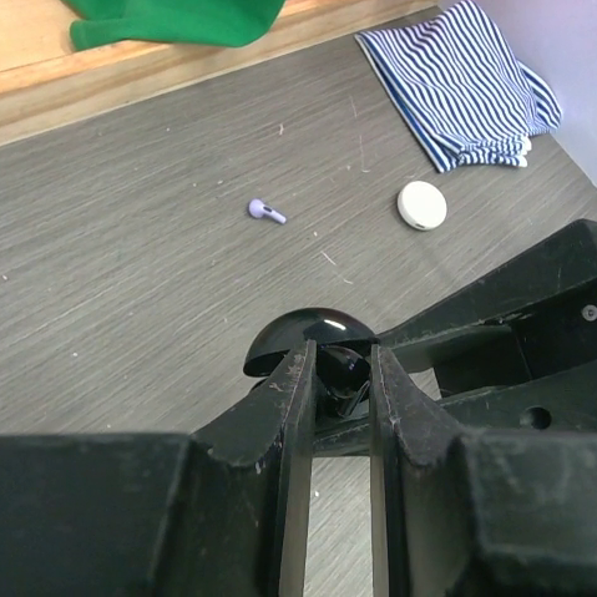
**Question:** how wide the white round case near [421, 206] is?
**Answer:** 5 cm

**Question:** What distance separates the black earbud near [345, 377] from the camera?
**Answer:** 16 cm

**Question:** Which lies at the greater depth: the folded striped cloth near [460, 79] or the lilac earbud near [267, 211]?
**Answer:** The folded striped cloth

